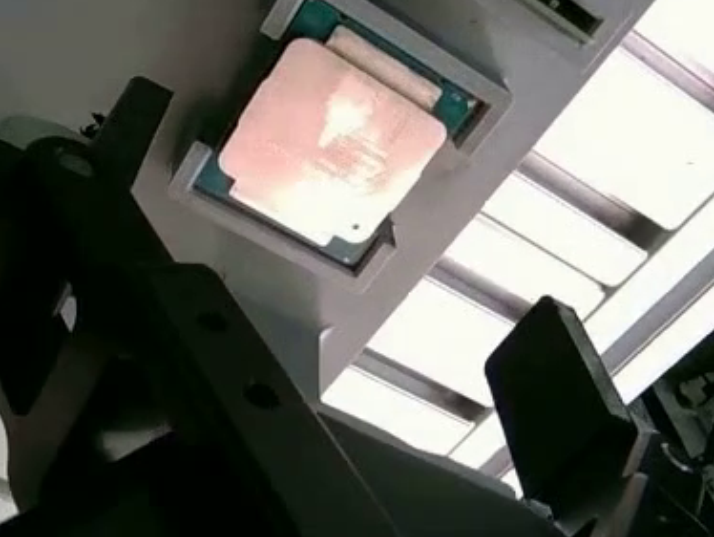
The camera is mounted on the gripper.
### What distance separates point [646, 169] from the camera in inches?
About 8.2 inches.

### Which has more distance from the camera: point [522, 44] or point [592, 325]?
Point [592, 325].

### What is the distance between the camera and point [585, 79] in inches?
About 7.3 inches.

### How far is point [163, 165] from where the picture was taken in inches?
About 7.6 inches.

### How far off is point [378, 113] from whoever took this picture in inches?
About 6.8 inches.

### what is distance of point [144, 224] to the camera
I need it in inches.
About 3.9 inches.

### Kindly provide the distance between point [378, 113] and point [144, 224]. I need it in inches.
About 3.3 inches.

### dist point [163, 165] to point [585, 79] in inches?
About 4.2 inches.

